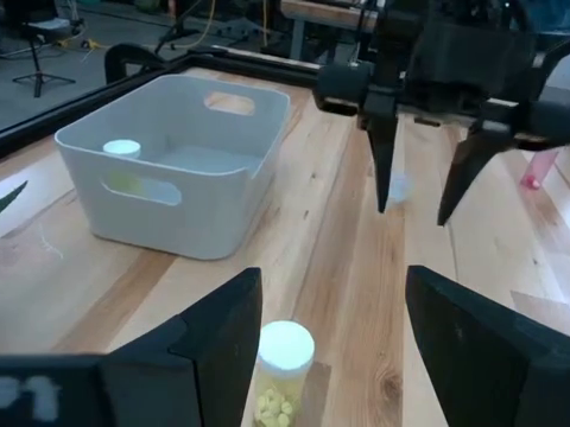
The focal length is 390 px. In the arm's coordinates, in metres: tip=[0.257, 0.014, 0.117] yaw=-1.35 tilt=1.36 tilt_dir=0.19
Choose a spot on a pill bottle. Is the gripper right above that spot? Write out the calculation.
Pill bottle: at (285, 343)
Spot straight below the gripper: below the image
Error right in the image ≈ -0.007 m
Error up in the image ≈ 0.041 m
Image right, in the arm's axes = (cos(yaw), sin(yaw)) = (cos(-1.35), sin(-1.35)) = (0.219, -0.976)
Image up, in the arm's axes = (-sin(yaw), cos(yaw)) = (0.976, 0.219)
Move = error right × image right + error up × image up = -0.007 × (0.219, -0.976) + 0.041 × (0.976, 0.219) = (0.038, 0.016) m
Target = tip + move = (0.257, 0.014) + (0.038, 0.016) = (0.295, 0.030) m
Distance to move = √(0.038² + 0.016²) = 0.041 m
Lined up (within 0.02 m)? 0.041 ≥ 0.02, so no
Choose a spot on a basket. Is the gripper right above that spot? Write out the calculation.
Basket: at (172, 199)
Spot straight below the gripper: below the image
Error right in the image ≈ -0.095 m
Error up in the image ≈ 0.159 m
Image right, in the arm's axes = (cos(yaw), sin(yaw)) = (cos(-1.35), sin(-1.35)) = (0.219, -0.976)
Image up, in the arm's axes = (-sin(yaw), cos(yaw)) = (0.976, 0.219)
Move = error right × image right + error up × image up = -0.095 × (0.219, -0.976) + 0.159 × (0.976, 0.219) = (0.134, 0.128) m
Target = tip + move = (0.257, 0.014) + (0.134, 0.128) = (0.391, 0.142) m
Distance to move = √(0.134² + 0.128²) = 0.185 m
Lined up (within 0.02 m)? 0.185 ≥ 0.02, so no
